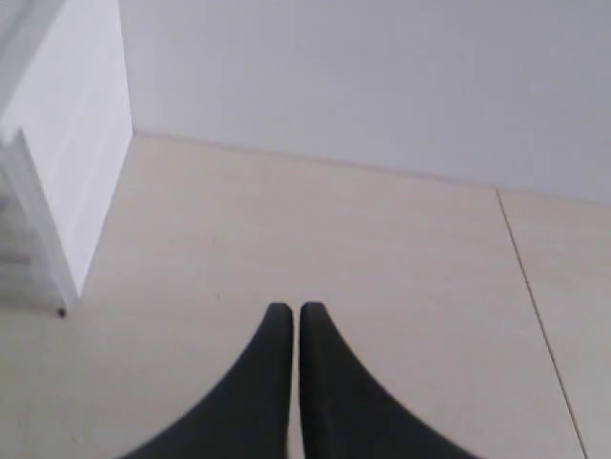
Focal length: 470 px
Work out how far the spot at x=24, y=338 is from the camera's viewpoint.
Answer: approximately 43.1 centimeters
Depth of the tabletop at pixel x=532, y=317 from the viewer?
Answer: approximately 55.2 centimeters
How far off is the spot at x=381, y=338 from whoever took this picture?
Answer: approximately 49.9 centimeters
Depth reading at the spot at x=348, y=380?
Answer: approximately 8.0 centimeters
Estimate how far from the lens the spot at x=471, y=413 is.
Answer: approximately 46.7 centimeters
